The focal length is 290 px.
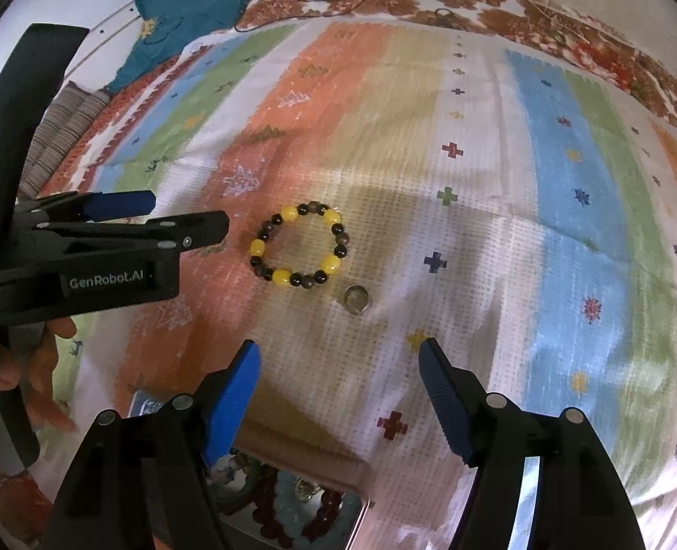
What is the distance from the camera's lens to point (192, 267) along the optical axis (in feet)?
0.714

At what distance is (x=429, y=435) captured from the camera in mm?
147

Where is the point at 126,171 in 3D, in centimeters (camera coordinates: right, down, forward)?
(-28.6, -13.9, 29.1)

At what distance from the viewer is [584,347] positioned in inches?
5.70

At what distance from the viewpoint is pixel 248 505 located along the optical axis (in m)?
0.136

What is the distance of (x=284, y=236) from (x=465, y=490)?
22.1 cm

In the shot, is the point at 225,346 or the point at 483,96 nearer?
the point at 225,346

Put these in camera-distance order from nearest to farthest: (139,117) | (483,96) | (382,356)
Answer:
(382,356) → (483,96) → (139,117)

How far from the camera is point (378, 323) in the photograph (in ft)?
0.591

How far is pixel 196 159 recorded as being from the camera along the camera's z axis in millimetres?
277

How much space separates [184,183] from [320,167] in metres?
0.151

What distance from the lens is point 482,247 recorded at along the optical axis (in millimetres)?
183

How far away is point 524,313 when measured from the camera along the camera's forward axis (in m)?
0.163

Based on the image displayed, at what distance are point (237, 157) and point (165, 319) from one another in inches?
6.69

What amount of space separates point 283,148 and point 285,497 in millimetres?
285

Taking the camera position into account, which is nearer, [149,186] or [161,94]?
[149,186]

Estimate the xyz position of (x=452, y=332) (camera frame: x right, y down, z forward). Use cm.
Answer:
(7.1, 3.6, 16.8)
